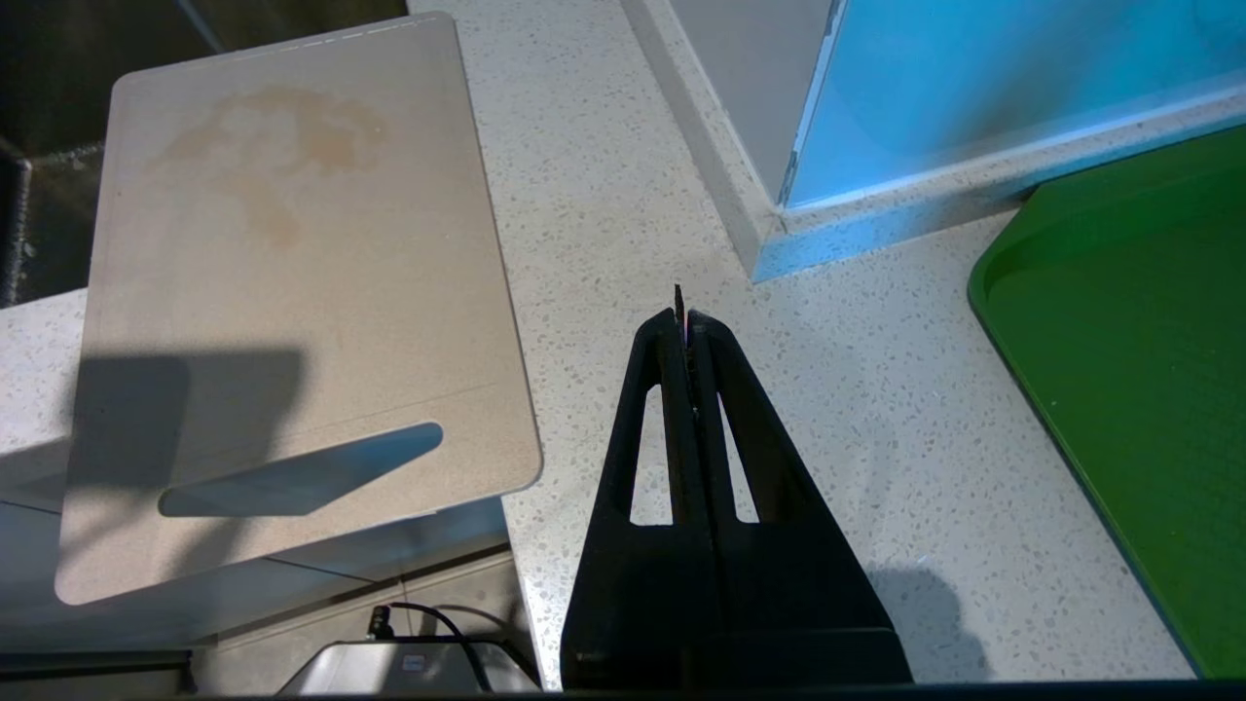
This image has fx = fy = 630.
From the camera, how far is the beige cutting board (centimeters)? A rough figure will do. 37 centimetres
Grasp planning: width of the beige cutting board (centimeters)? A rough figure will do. 26 centimetres
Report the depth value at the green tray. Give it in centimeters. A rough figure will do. 37 centimetres
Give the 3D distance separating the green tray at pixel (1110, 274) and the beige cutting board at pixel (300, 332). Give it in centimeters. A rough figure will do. 49 centimetres
